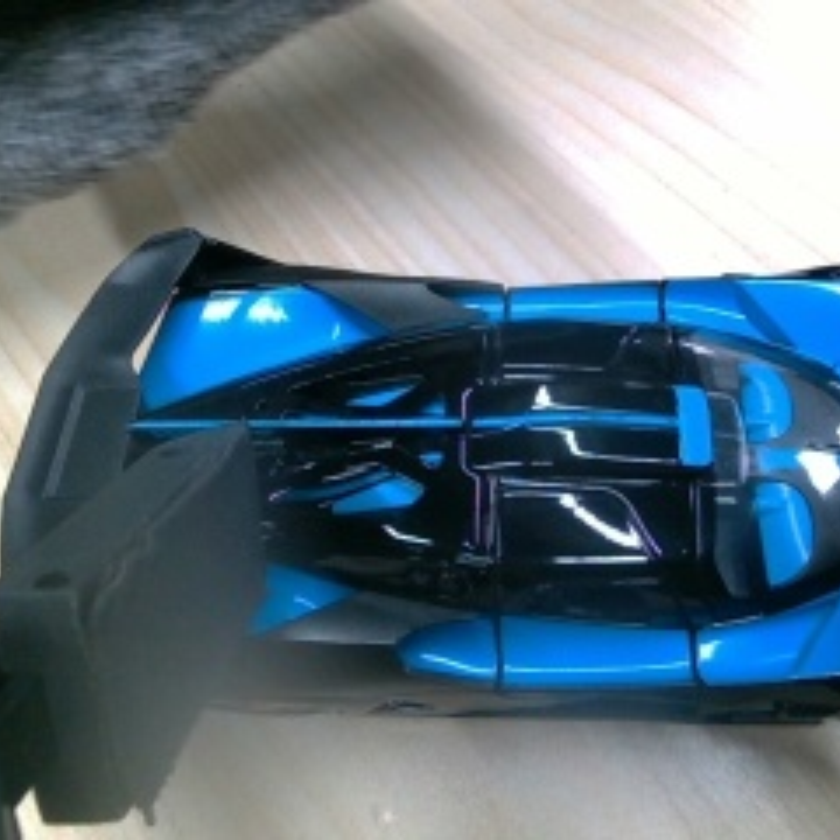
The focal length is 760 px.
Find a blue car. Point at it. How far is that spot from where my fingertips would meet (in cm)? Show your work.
Where the fingertips would meet: at (563, 463), depth ~ 11.2 cm
Blue car: at (572, 463), depth ~ 9.6 cm
Forward = object depth - fingertip depth = 9.6 - 11.2 = -1.6 cm
Right of the fingertips ~ 0.0 cm
Down from the fingertips ~ -0.1 cm
Distance = sqrt(forward**2 + right**2 + down**2) = sqrt((-1.6)**2 + 0.0**2 + (-0.1)**2) = 1.6 cm
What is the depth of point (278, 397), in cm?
11.0
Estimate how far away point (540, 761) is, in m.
0.112
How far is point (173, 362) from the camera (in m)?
0.114
